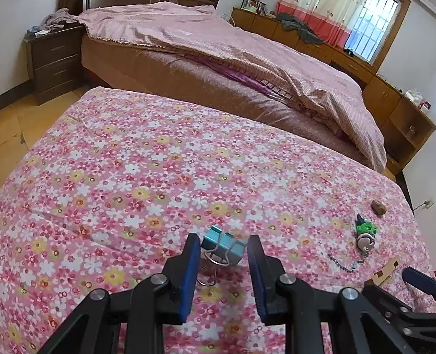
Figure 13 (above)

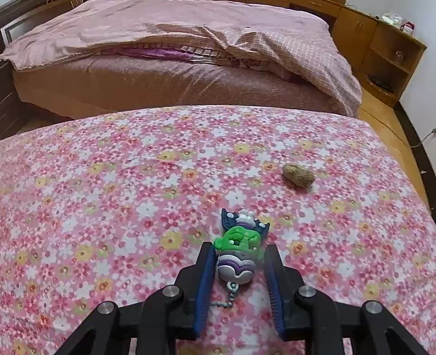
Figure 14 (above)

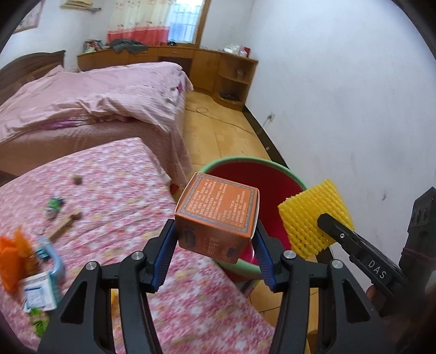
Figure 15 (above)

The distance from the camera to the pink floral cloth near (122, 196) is 23.5 centimeters.
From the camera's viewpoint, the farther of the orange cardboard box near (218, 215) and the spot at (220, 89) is the spot at (220, 89).
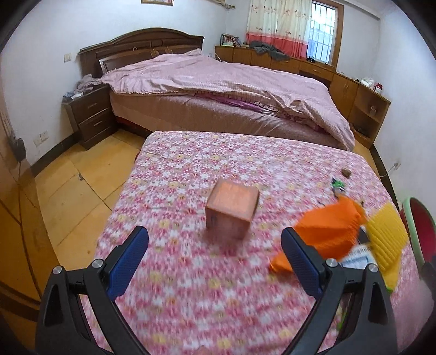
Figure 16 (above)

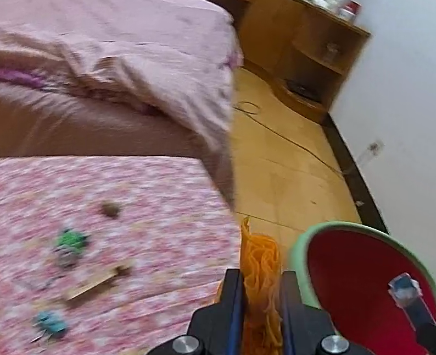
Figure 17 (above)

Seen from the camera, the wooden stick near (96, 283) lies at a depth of 27.7 centimeters.
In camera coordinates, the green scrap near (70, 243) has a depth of 29.7 centimeters.
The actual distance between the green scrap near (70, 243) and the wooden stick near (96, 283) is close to 4.9 centimeters.
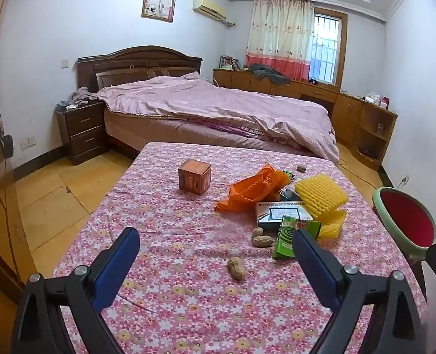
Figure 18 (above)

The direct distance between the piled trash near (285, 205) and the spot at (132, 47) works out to 237.6 centimeters.
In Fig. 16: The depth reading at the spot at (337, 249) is 11.9 centimeters.
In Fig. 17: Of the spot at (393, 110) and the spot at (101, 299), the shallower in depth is the spot at (101, 299).
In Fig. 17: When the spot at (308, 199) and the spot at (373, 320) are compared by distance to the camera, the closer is the spot at (373, 320).
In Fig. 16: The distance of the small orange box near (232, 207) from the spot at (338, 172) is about 27.1 centimeters.
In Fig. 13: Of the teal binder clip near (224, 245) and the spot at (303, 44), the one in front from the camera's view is the teal binder clip near (224, 245).
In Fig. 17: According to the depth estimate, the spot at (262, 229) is 131.0 centimeters from the camera.
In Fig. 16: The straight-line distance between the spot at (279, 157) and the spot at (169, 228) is 23.1 centimeters.
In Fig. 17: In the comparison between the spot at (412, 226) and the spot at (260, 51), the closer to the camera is the spot at (412, 226).
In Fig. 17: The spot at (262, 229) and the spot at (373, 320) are 82.7 centimeters apart.
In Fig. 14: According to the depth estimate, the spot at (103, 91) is 67.9 centimeters from the camera.
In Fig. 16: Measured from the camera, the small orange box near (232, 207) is 16.2 centimeters away.
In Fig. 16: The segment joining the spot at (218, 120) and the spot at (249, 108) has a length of 17.3 centimeters.
